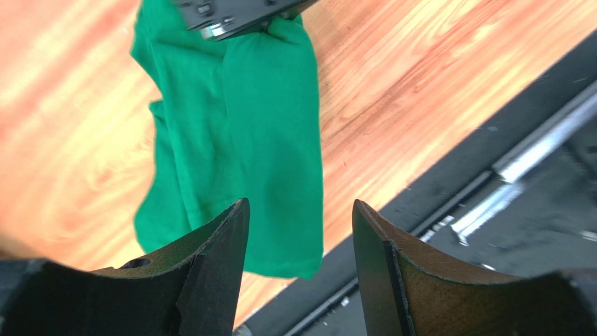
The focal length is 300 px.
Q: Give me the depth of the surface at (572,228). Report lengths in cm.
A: I'd estimate 22.7 centimetres.
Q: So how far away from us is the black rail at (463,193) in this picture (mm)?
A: Maybe 245 millimetres.
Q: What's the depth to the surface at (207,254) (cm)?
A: Around 8.3 centimetres.
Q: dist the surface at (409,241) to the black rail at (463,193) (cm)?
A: 17.9 centimetres or so.
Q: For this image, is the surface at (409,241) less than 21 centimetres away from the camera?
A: yes
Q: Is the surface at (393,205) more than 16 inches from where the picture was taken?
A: no
